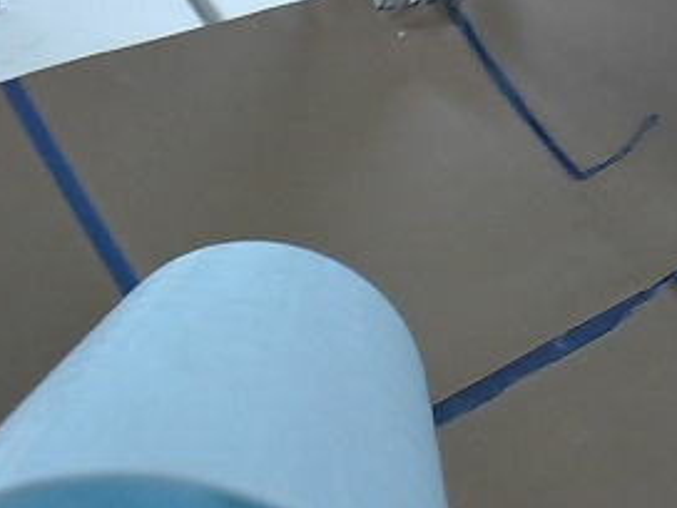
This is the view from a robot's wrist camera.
Does the point at [130, 140] lie farther from the camera than the point at [466, 36]?
Nope.
Of the point at [90, 307] and the point at [451, 61], which is a longer way from the camera? Tell me briefly.
The point at [451, 61], by depth.
Let me know the depth of the point at [439, 347]. Give it in mm. Tell me briefly.
About 521 millimeters from the camera.
Where along the depth axis is the point at [287, 382], counting from the camera in mm? Tell me briefly.
Roughly 135 millimeters.
What depth does the camera see the point at [643, 479] at in mm? Tell me briefly.
509 millimeters from the camera.
